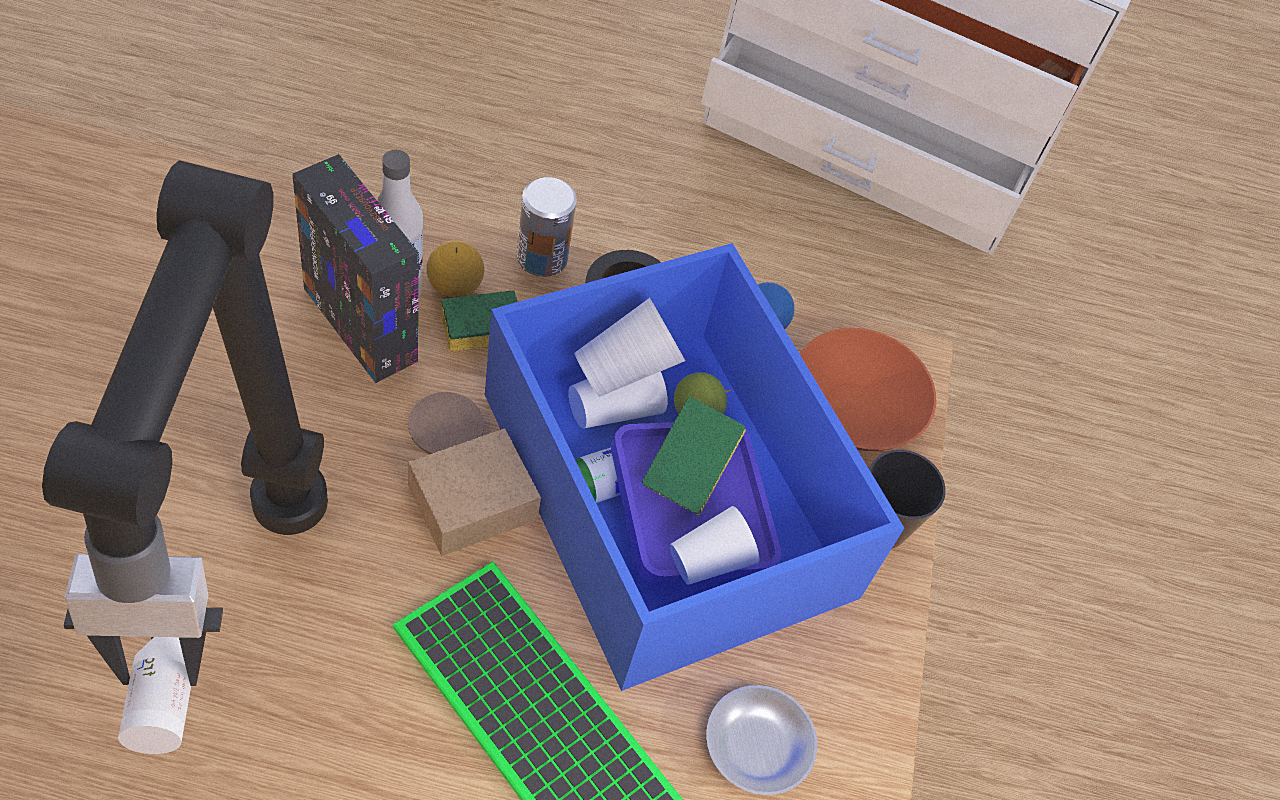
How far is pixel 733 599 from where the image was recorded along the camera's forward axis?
54.64 inches

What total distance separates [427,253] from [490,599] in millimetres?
494

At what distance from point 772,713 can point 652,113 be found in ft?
5.553

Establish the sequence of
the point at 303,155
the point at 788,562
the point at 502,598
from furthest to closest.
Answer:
the point at 303,155, the point at 502,598, the point at 788,562

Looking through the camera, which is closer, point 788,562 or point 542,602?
point 788,562

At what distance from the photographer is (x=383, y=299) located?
1.523 meters

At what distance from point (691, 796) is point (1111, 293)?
1.744m

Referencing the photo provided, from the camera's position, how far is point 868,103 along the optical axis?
9.028 ft

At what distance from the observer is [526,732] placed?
1.422 metres

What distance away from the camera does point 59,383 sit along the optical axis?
5.205ft

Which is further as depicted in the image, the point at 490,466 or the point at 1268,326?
the point at 1268,326

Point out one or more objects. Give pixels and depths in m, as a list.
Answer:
- sponge [471, 318]: 1.678 m

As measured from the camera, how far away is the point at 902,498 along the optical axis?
1628 mm

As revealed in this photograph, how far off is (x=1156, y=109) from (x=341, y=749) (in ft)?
8.079

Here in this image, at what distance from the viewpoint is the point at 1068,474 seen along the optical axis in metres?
2.527

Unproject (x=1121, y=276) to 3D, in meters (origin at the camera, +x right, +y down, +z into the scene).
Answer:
(0.976, -0.250, 2.816)

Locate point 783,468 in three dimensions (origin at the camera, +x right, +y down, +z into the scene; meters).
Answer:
(0.169, 0.081, 1.640)

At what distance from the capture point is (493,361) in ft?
5.163
